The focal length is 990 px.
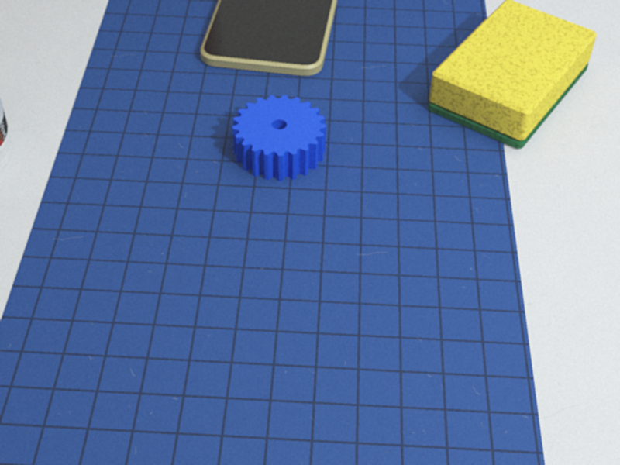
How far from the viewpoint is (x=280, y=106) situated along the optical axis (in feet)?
1.841

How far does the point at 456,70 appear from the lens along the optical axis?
571 mm

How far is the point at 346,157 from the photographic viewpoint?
1.839 ft

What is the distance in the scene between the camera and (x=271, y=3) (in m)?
0.651

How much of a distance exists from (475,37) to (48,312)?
29.8 centimetres

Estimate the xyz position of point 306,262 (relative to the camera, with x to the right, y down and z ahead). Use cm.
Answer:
(-0.2, 1.5, 50.5)

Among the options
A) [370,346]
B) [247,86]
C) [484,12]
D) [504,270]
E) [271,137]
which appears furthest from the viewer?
[484,12]

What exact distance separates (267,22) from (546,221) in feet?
0.746

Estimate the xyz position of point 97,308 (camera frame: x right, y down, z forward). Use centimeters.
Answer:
(-10.4, 3.7, 48.1)

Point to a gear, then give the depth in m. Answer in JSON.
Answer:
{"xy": [279, 137], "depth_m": 0.543}

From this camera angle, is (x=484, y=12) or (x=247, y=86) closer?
(x=247, y=86)

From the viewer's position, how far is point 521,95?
556 millimetres

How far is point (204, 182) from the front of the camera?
54.4 cm

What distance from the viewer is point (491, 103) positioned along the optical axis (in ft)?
1.829

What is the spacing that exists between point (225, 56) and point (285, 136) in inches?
3.73

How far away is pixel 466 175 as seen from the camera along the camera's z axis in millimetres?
552

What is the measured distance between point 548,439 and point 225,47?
0.317m

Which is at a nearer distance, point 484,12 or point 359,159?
point 359,159
